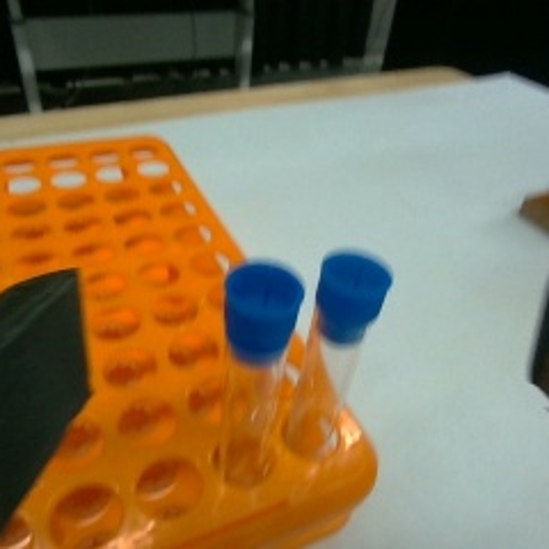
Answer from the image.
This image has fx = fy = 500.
Q: If the blue cap seen at (355, 275) were stacked directly on top of the blue-capped tube seen at (264, 289), which way would the blue cap seen at (355, 275) have to shift sideways in the image: right or left? Format: JSON
A: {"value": "left"}
Q: Would it be a mistake to describe the blue cap seen at (355, 275) as being to the right of the blue-capped tube seen at (264, 289) in this photo? Format: JSON
A: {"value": "no"}
